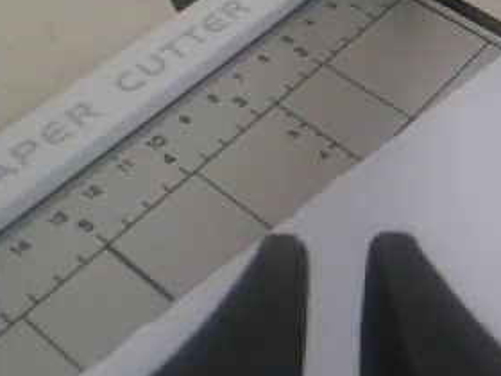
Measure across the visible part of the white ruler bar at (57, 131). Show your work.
Actual size ≈ 1.8 cm
Opposite edges: (39, 107), (84, 168)
Size in pixels = √((84 − 39)² + (168 − 107)²) = 76 px
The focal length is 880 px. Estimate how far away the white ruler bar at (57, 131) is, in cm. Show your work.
Depth = focal length × actual size / size in pixels = 880 × 1.8 / 76 = 20.8 cm
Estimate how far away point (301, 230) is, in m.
0.204
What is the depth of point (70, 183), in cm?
20.6
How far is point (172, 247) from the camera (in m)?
0.197
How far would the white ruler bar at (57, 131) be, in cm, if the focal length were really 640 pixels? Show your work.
Depth = focal length × actual size / size in pixels = 640 × 1.8 / 76 = 15.2 cm
